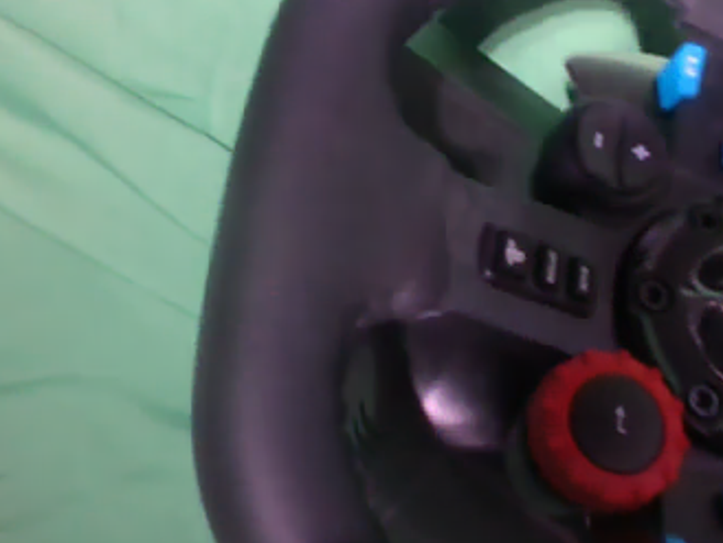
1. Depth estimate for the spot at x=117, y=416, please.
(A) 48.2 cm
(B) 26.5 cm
A
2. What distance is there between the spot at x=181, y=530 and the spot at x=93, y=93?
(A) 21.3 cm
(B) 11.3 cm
A
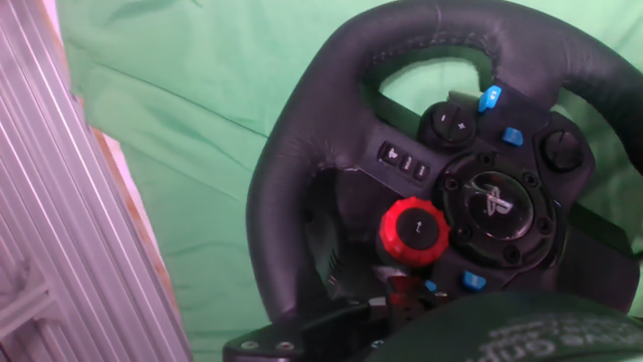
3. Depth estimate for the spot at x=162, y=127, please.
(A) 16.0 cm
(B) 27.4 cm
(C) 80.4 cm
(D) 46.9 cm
D
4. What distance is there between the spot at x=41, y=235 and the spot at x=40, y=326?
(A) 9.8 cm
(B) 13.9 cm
B
